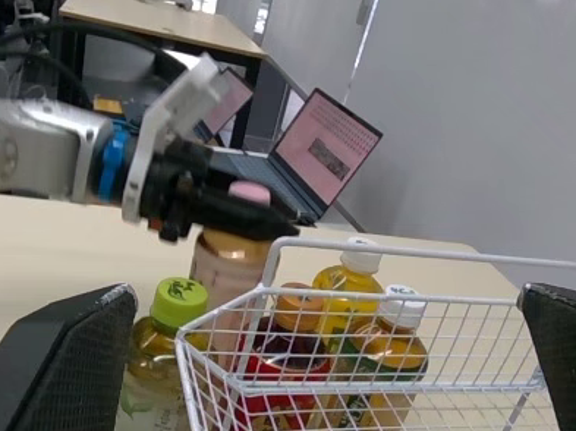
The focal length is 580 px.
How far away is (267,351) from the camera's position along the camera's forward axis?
34.2cm

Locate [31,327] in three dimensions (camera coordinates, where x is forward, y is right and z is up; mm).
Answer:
(73, -33, -14)

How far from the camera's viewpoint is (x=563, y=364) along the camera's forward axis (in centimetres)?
8.9

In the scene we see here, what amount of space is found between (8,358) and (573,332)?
7.9 cm

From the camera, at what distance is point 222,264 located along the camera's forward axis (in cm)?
36.9

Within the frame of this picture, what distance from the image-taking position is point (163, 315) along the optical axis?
31.3 cm

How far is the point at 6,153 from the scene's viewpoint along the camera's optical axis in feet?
1.084

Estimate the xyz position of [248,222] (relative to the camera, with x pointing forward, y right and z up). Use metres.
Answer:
(0.365, -0.026, -0.004)

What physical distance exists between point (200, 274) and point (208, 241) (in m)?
0.024

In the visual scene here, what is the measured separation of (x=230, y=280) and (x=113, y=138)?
11.5cm

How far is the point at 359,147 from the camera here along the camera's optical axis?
1.122 metres

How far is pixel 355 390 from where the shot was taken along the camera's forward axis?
31.8cm

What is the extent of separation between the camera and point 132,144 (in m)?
0.356

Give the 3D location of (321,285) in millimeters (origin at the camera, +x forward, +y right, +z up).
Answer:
(428, 25, -52)

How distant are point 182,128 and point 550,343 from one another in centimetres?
29.6

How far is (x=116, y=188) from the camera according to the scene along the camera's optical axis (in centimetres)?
35.5
